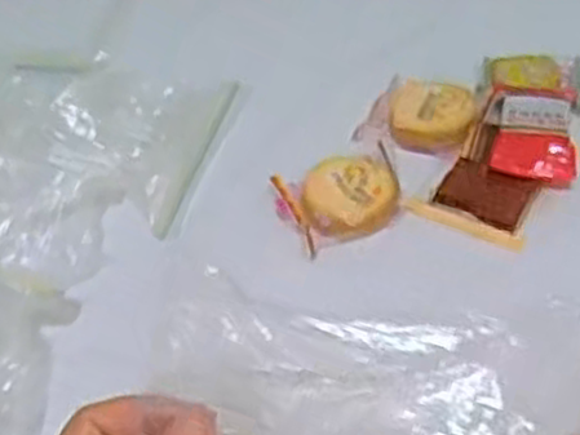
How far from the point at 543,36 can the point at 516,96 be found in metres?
0.076

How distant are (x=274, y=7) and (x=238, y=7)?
0.026 meters

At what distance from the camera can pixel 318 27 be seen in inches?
25.02

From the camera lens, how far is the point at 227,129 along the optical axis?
0.562 meters

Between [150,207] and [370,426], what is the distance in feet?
0.854

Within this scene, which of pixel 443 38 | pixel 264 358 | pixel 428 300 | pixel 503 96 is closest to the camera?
pixel 264 358

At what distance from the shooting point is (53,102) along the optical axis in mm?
554

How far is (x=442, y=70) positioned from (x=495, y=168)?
0.317 feet

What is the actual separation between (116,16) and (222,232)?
0.222 metres

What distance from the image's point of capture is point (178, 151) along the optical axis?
0.546 m

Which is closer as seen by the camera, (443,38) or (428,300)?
(428,300)

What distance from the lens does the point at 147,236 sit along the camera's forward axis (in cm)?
51.2

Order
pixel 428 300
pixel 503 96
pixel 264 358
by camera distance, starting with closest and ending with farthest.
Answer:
1. pixel 264 358
2. pixel 428 300
3. pixel 503 96

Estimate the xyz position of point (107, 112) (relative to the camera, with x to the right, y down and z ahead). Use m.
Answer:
(-0.105, -0.060, 0.552)

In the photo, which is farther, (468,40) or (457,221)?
(468,40)

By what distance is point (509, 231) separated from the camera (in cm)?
49.9

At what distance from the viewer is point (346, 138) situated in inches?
21.72

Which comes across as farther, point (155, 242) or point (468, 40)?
point (468, 40)

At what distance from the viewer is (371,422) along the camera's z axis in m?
0.291

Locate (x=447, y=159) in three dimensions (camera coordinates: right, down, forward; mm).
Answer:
(88, -33, 528)

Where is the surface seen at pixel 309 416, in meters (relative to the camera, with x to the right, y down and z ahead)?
(0.006, 0.061, 0.291)

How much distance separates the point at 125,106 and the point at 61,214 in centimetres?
8.4

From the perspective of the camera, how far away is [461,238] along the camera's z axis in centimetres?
49.9
